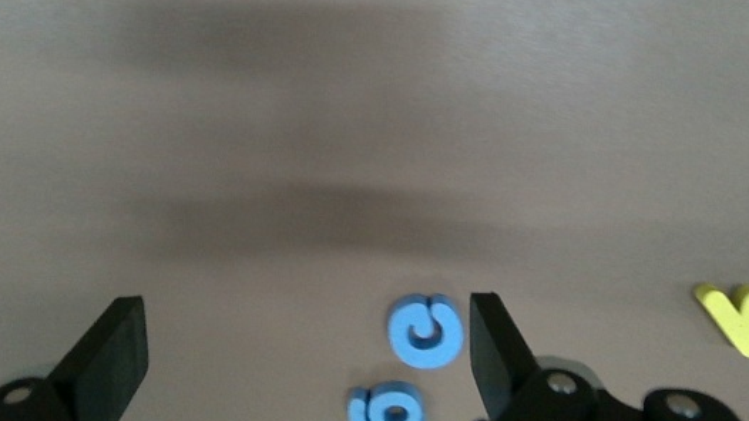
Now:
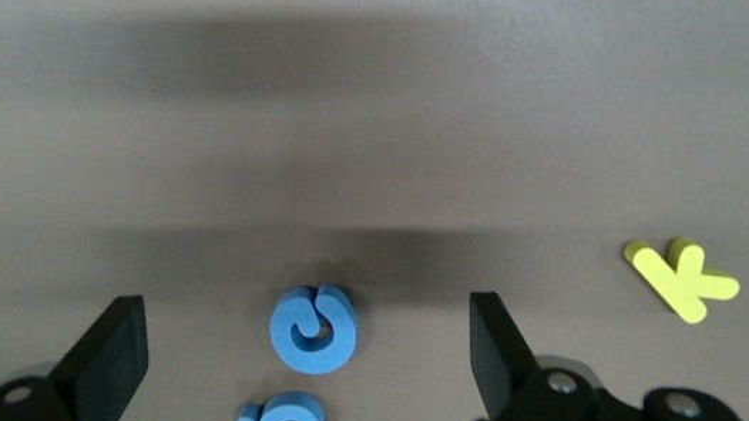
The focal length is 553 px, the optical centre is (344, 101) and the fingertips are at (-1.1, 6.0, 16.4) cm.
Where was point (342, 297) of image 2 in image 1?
[452, 306]
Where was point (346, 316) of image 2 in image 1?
[456, 322]
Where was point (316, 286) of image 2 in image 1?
[429, 295]
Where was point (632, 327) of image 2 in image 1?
[696, 357]
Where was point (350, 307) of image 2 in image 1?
[459, 315]
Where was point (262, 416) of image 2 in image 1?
[372, 399]
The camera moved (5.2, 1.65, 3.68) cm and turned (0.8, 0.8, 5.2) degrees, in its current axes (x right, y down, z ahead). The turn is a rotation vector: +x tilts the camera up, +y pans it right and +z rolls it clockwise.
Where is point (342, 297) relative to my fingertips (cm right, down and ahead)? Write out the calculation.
In image 1: (452, 306)
Lens distortion: small
Without the rotation = (452, 306) rotated by (-0.8, -0.8, -5.2) degrees = (463, 304)
Disparity in x = 463 - 342 = 121 px
Pixels from centre = 463 - 344 = 119 px
Depth = (focal length * move right - pixels from centre * move ahead) / disparity = (553 * 5.2 - 119 * 3.68) / 121 = (2875.6 - 437.92) / 121 = 2437.68 / 121 = 20.1 cm
Right of the camera = (x - centre x) * depth / focal length = (342 - 344) * 20.1 / 553 = -0.1 cm
Down from the camera = (y - centre y) * depth / focal length = (297 - 101) * 20.1 / 553 = 7.1 cm
From the fingertips = (right, down, depth) - fingertips = (-0.1, 7.1, 20.1) - (-1.1, 6.0, 16.4) = (1.0, 1.1, 3.7) cm
Would the fingertips close on that exact spot? no
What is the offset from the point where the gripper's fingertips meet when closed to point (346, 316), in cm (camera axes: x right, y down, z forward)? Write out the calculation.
In image 1: (456, 322)
Lens distortion: small
Without the rotation = (456, 322) rotated by (-0.8, -0.8, -5.2) degrees = (469, 320)
Disparity in x = 469 - 346 = 123 px
Pixels from centre = 469 - 344 = 125 px
Depth = (focal length * move right - pixels from centre * move ahead) / disparity = (553 * 5.2 - 125 * 3.68) / 123 = (2875.6 - 460) / 123 = 2415.6 / 123 = 19.6 cm
Right of the camera = (x - centre x) * depth / focal length = (346 - 344) * 19.6 / 553 = 0.1 cm
Down from the camera = (y - centre y) * depth / focal length = (316 - 101) * 19.6 / 553 = 7.6 cm
From the fingertips = (right, down, depth) - fingertips = (0.1, 7.6, 19.6) - (-1.1, 6.0, 16.4) = (1.2, 1.6, 3.2) cm
Would the fingertips close on that exact spot? no
